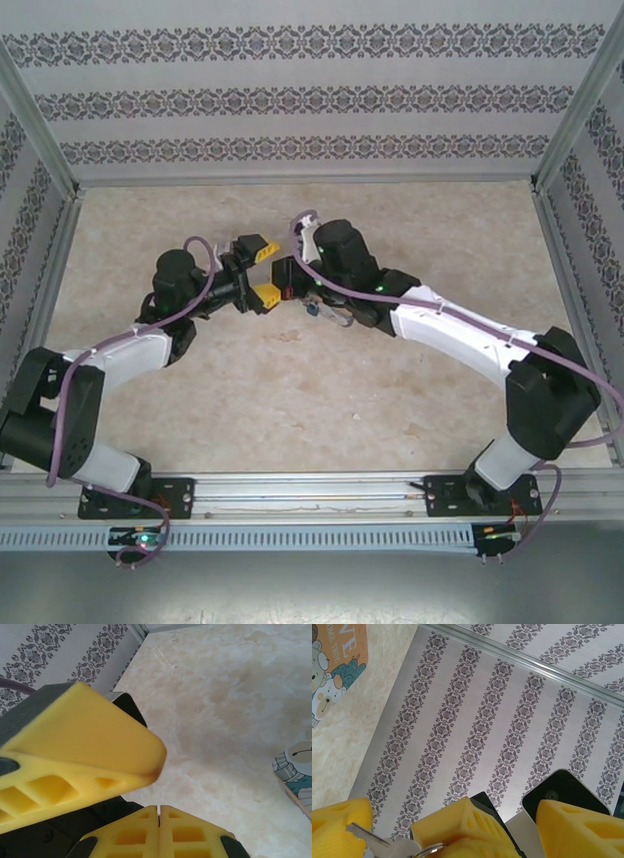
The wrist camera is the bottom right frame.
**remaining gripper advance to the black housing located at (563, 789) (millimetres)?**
The gripper's remaining advance to be level with the black housing located at (563, 789) is 39 mm.

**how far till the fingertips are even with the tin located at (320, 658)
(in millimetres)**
Looking down the gripper's axis, the fingertips are behind the tin located at (320, 658) by 126 mm.

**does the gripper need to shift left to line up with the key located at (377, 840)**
yes

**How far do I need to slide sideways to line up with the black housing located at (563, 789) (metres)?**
To be in line with the black housing located at (563, 789), the fingertips should slide 0.074 m right.

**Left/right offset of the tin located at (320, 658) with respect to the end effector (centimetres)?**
Seen from the wrist camera, the tin located at (320, 658) is offset from the fingertips by 12.2 cm left.

